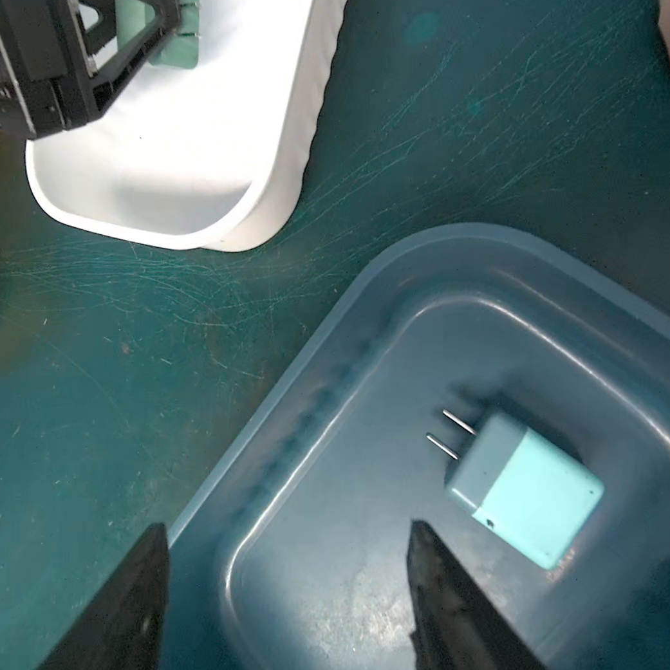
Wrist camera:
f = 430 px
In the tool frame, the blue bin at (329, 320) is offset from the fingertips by 1.6 cm to the right, 0.7 cm up and 9.4 cm forward.
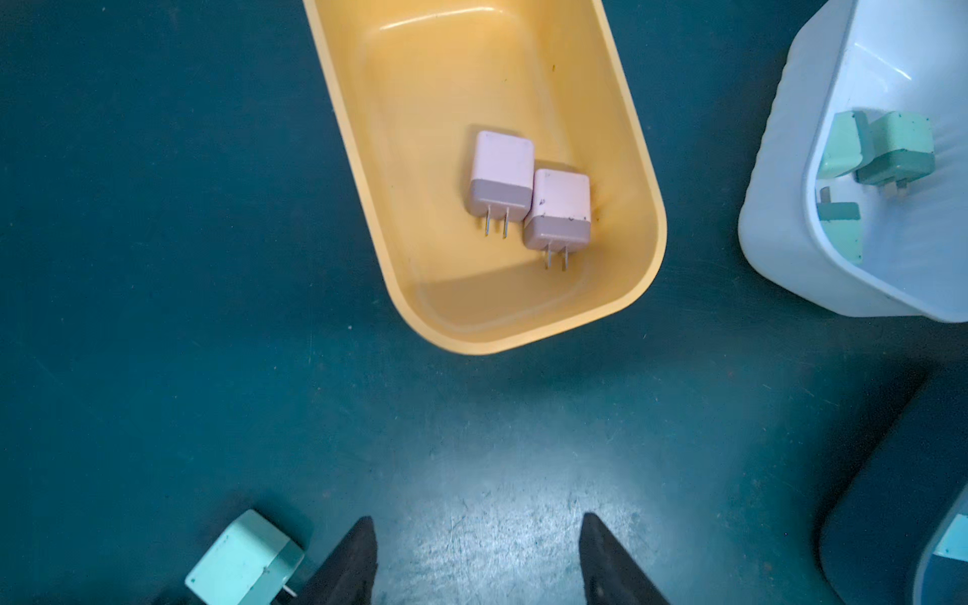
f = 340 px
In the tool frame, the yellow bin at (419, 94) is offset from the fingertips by 4.3 cm to the left, 11.3 cm up and 22.2 cm forward.
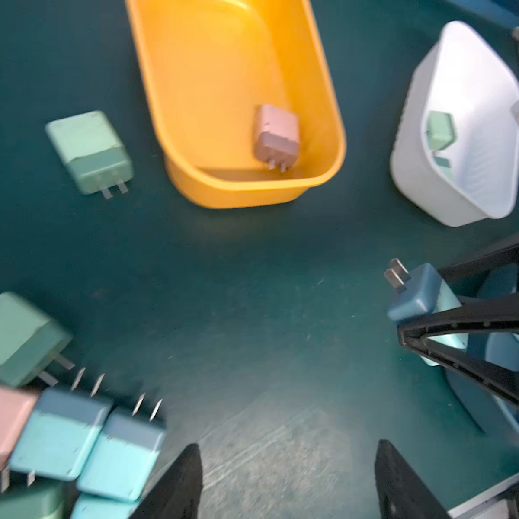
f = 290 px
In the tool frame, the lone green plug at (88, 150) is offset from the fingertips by 15.0 cm to the left, 6.8 cm up and 17.1 cm forward.
